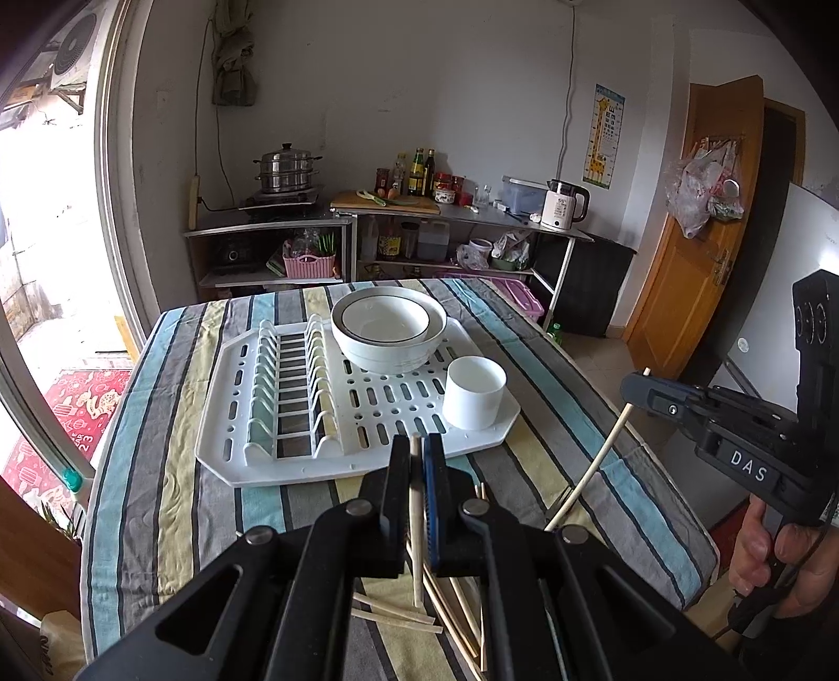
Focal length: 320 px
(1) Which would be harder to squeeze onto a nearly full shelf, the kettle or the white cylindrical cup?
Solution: the kettle
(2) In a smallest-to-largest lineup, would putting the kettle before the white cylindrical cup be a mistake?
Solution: yes
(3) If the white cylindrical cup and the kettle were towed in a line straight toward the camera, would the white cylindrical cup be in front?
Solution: yes
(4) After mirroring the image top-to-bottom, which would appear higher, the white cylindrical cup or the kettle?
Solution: the white cylindrical cup
